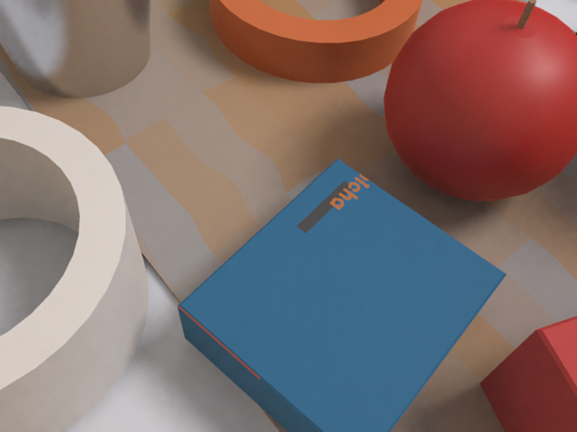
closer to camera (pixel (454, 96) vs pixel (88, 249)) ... pixel (88, 249)
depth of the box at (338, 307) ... 0.18 m
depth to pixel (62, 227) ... 0.23 m
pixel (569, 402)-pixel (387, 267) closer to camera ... pixel (569, 402)
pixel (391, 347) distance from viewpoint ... 0.18 m
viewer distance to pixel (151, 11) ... 0.30 m
